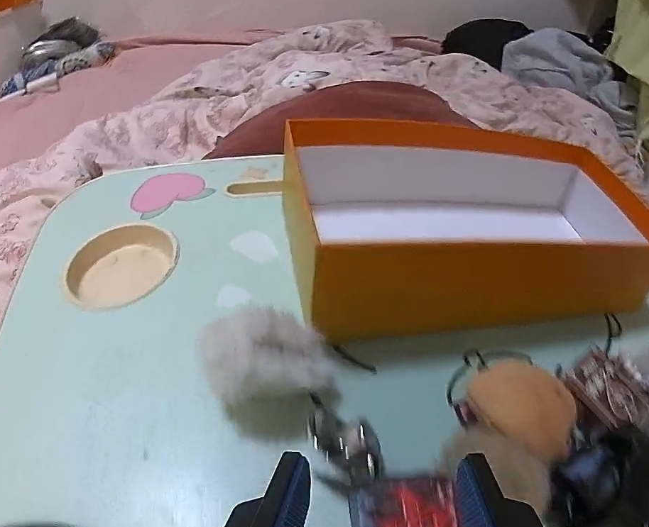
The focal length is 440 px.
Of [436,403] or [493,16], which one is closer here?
[436,403]

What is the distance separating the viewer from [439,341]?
0.228m

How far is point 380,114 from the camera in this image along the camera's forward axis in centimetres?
40.4

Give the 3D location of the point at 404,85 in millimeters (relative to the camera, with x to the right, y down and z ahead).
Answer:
(81, -201, 455)

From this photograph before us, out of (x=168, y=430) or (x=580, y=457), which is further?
(x=168, y=430)

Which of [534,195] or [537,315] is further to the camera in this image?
[534,195]

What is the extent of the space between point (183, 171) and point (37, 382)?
206 millimetres

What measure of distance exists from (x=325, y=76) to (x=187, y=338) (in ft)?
1.642

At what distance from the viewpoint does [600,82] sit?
3.217ft

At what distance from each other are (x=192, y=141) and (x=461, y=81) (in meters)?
0.704

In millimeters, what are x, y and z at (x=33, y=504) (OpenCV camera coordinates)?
(-138, 97, 144)

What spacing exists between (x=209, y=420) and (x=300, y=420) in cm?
4.2

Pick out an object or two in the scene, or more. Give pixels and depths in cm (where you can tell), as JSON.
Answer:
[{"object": "metal keyring", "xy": [344, 437]}, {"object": "mint table", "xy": [99, 412], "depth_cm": 18.3}, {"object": "orange box", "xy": [483, 277], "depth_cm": 20.2}, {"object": "grey fluffy pom", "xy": [266, 362], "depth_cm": 16.5}]

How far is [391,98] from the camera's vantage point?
16.64 inches

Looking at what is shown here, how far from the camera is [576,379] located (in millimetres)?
188

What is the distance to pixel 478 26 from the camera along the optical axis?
1.154m

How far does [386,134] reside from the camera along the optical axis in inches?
11.25

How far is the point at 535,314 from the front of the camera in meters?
0.237
